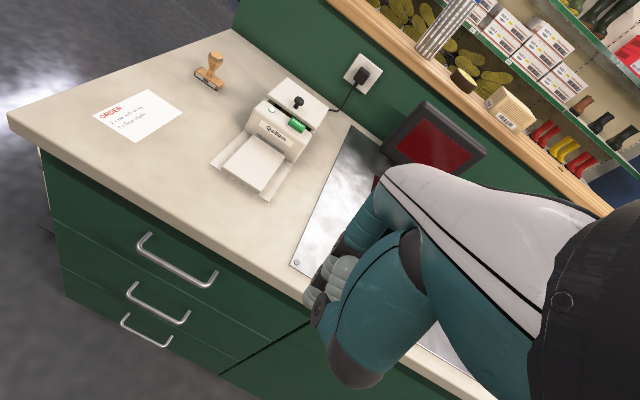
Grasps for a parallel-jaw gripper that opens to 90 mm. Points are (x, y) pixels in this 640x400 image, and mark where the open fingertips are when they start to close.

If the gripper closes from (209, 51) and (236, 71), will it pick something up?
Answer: No

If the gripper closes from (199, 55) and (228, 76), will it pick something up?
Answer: Yes

